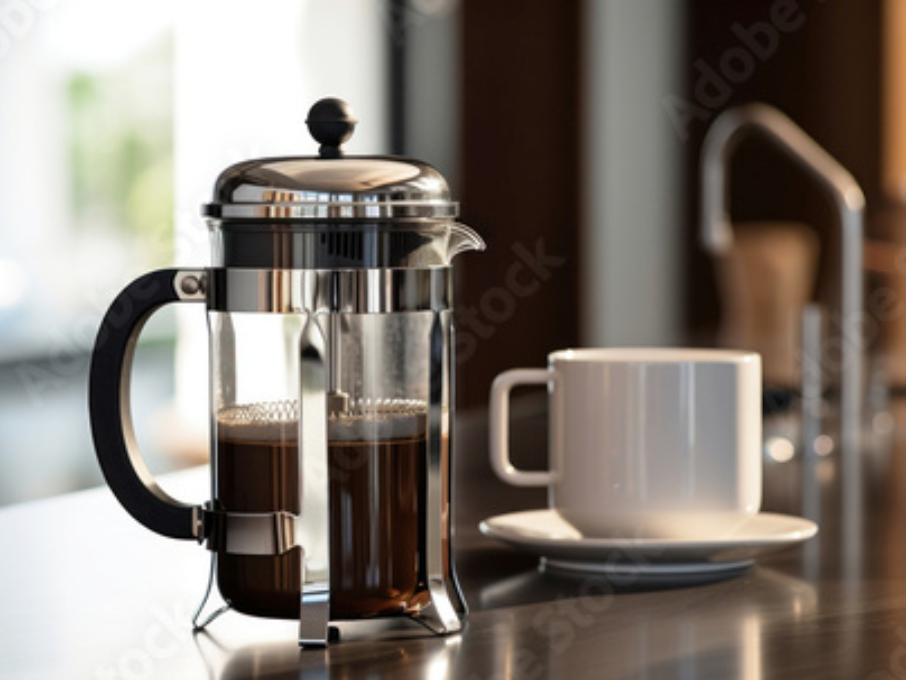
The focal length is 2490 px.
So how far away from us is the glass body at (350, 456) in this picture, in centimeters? 103.0 centimeters
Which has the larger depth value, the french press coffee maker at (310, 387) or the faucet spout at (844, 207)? the faucet spout
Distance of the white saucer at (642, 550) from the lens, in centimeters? 116.2 centimeters
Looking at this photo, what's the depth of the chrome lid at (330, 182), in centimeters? 101.6 centimeters
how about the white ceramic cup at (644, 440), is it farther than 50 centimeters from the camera yep
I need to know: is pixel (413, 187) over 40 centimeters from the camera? yep
